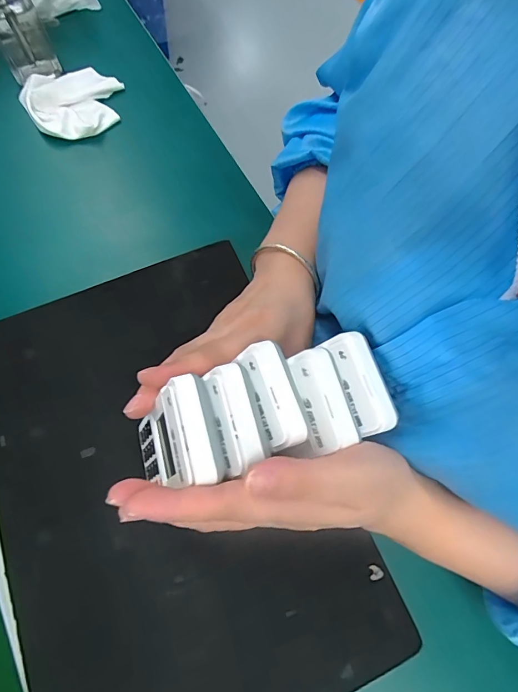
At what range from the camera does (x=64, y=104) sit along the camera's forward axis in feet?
1.361

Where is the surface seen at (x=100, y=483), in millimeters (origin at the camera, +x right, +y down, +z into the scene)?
(-123, 104, 317)

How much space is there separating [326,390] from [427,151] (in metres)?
0.139

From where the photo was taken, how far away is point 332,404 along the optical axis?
0.763ft

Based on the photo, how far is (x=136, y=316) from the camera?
354 millimetres

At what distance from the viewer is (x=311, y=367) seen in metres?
0.240

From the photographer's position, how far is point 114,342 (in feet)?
1.134

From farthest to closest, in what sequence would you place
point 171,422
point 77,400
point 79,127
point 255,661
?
1. point 79,127
2. point 77,400
3. point 255,661
4. point 171,422

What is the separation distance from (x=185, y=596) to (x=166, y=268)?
26.0 centimetres

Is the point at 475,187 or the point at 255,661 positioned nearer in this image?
the point at 475,187

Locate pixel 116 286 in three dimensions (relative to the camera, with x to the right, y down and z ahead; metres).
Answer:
(-0.130, -0.055, 0.360)

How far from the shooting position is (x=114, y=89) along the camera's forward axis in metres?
0.435

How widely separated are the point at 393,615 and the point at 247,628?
0.103 m

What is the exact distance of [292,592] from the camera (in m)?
0.305

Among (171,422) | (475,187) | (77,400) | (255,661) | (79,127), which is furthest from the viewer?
(79,127)

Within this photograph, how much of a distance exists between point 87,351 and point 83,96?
296 millimetres

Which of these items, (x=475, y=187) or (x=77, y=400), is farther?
(x=77, y=400)

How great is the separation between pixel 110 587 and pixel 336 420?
0.208 meters

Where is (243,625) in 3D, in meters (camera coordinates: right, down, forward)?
(-0.011, 0.192, 0.298)

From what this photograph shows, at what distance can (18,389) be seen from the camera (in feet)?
1.085

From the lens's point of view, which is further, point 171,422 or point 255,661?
point 255,661

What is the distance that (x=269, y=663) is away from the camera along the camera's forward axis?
0.958ft

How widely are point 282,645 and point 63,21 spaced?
0.685 meters
